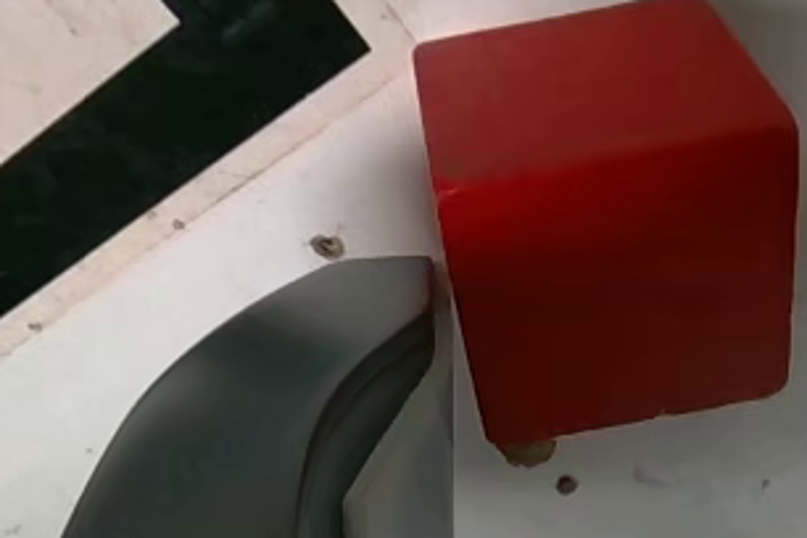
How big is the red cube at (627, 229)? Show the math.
Actual size ≈ 5.3 cm
Edges: (586, 14), (663, 413)
Size in pixels = √((663 - 586)² + (413 - 14)²) = 406 px
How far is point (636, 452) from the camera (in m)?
0.192
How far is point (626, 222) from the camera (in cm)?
11.3
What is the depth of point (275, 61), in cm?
13.9
